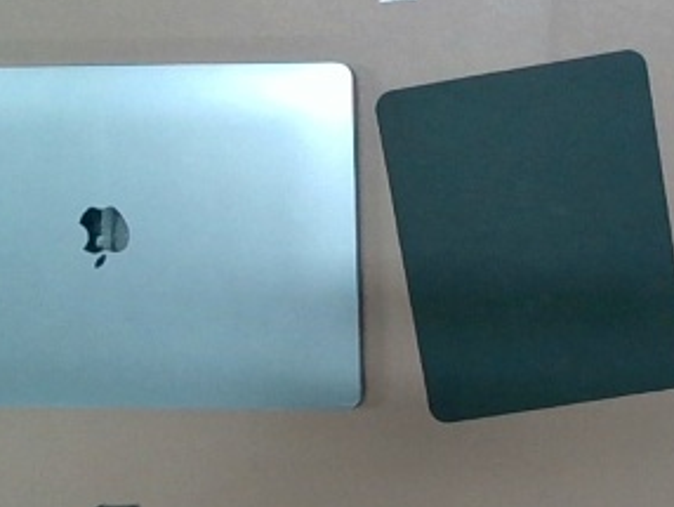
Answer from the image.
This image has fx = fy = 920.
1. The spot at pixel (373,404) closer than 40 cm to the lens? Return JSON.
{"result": false}
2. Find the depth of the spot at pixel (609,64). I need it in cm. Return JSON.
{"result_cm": 52}
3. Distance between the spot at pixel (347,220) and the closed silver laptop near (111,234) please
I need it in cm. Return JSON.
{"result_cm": 14}
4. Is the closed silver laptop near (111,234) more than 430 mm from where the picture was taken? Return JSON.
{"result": true}
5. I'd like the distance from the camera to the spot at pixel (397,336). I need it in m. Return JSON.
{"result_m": 0.57}
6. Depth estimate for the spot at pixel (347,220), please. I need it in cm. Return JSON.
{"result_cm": 55}
